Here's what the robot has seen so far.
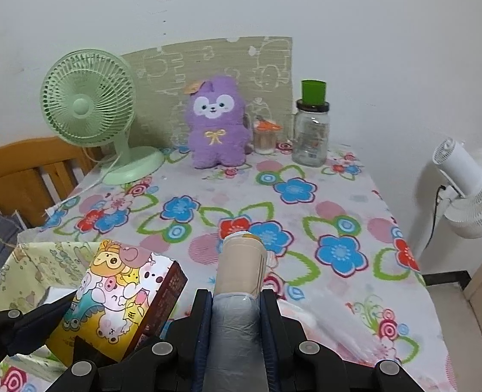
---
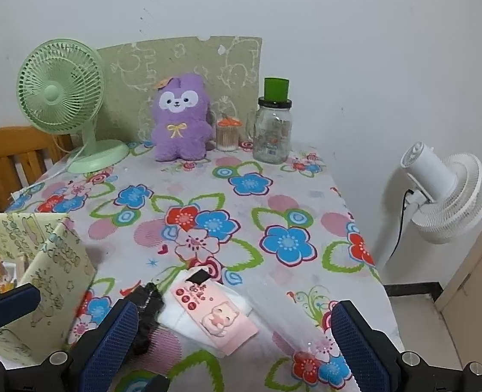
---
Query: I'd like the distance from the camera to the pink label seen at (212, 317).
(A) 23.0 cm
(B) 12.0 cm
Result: A
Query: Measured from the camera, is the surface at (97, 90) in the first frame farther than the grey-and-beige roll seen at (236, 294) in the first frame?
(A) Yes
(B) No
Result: A
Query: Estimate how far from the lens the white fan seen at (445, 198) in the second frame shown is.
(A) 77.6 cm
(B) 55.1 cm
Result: B
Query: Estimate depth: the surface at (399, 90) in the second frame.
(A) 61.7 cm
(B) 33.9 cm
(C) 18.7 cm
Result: A
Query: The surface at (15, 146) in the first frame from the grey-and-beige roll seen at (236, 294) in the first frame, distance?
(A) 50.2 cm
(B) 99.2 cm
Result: B
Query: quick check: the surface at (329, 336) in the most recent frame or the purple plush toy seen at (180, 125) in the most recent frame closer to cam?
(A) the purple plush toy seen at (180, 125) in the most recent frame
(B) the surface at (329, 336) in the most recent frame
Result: B
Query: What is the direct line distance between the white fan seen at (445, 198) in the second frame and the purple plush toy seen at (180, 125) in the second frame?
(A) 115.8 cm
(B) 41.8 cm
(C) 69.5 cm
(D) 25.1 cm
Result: C
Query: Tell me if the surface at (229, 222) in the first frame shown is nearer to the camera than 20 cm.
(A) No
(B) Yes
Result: A
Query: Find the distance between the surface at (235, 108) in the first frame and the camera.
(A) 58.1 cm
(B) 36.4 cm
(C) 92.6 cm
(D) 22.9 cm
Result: A
